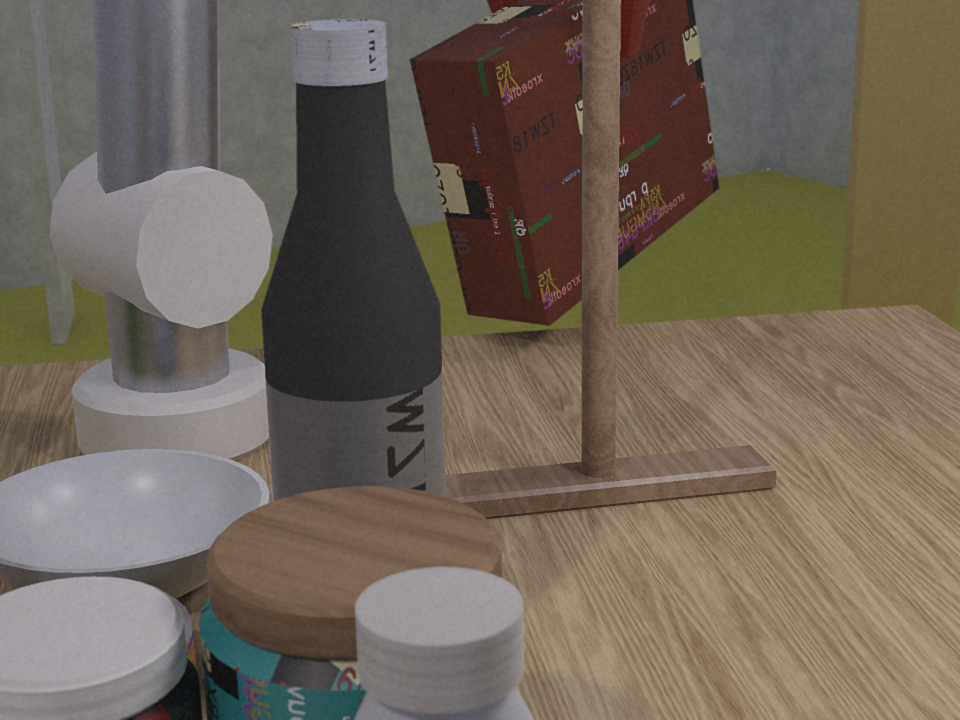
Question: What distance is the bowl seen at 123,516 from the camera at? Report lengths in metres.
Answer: ~0.677 m

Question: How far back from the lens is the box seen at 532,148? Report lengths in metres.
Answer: ~0.860 m

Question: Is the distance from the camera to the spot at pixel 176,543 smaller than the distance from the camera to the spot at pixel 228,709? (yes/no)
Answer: no

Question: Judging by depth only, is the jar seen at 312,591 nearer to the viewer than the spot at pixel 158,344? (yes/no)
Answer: yes

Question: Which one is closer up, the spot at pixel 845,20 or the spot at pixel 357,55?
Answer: the spot at pixel 357,55

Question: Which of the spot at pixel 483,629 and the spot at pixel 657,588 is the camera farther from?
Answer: the spot at pixel 657,588

